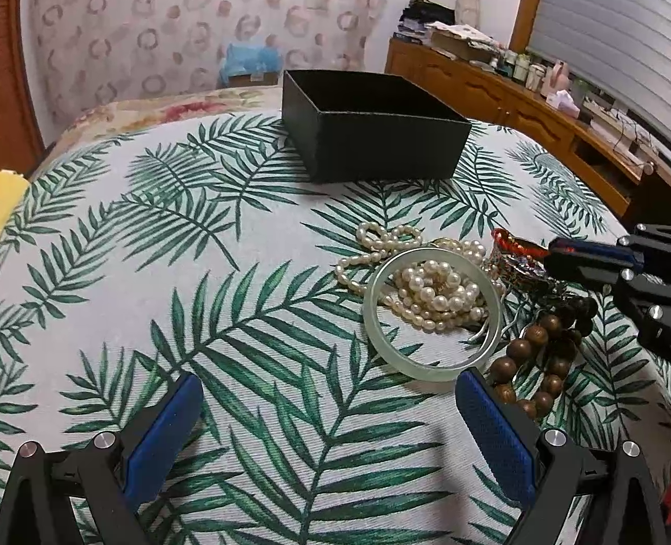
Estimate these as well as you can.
[request] delta depth the surface at (521,126) vs the surface at (112,319), in inches?
[reply] 40.4
[request] Hey, which is nearer the camera, the surface at (193,183) or the surface at (145,60)?
[reply] surface at (193,183)
[request] Is the surface at (91,133) out past 54 inches from the camera?
[reply] No
[request] the surface at (350,542) vs the surface at (163,135), which is further away
[reply] surface at (163,135)
[request] From the surface at (193,183), how far is the surface at (163,135), in inches?
[reply] 4.3
